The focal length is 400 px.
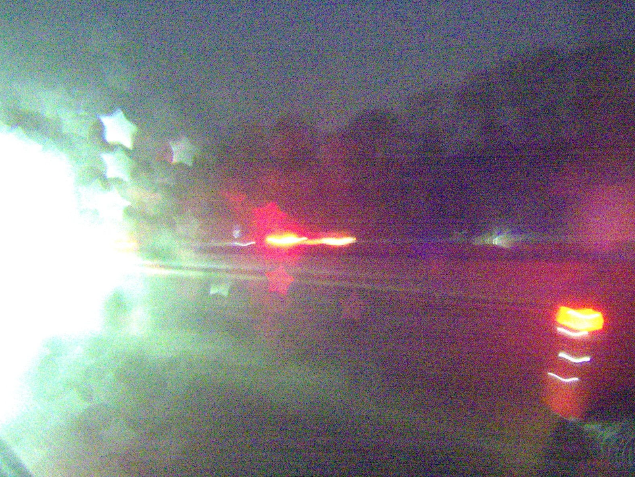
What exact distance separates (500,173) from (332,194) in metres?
21.3

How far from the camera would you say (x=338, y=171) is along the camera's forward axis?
6011 cm

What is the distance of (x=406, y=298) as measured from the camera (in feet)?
32.8

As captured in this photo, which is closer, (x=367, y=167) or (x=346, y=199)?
(x=346, y=199)

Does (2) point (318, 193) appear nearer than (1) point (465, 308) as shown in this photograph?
No

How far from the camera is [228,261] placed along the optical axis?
654 inches

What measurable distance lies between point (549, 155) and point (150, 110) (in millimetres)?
54232

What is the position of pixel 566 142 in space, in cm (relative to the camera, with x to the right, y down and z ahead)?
(2816, -1052, 4619)

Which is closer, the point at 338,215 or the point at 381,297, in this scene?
the point at 381,297

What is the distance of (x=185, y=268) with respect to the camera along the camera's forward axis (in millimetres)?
18598

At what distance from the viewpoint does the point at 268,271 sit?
15.0m

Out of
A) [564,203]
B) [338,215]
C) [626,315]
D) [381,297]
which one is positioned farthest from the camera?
[338,215]

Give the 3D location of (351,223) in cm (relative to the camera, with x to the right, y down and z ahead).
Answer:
(400, -172, 4753)

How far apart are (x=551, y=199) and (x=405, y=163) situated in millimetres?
25225

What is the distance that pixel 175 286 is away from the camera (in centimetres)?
1363

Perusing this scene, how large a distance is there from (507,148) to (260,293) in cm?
4787

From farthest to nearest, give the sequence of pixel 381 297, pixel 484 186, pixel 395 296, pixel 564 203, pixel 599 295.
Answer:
1. pixel 484 186
2. pixel 564 203
3. pixel 395 296
4. pixel 381 297
5. pixel 599 295

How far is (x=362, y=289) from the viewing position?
12.0 m

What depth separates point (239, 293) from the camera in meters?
11.5

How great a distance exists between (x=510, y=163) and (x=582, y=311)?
53279 millimetres

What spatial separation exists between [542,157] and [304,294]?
46.7 metres

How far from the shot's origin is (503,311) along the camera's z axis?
966 cm

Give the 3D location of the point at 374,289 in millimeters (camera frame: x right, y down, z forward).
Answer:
(1662, 1487, 11838)
